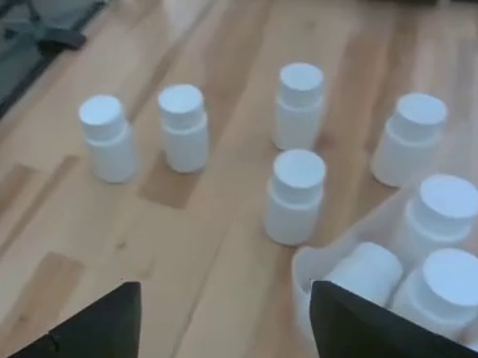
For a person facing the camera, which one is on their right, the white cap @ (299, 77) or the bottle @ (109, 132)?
the bottle
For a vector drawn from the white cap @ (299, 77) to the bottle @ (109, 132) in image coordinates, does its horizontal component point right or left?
left
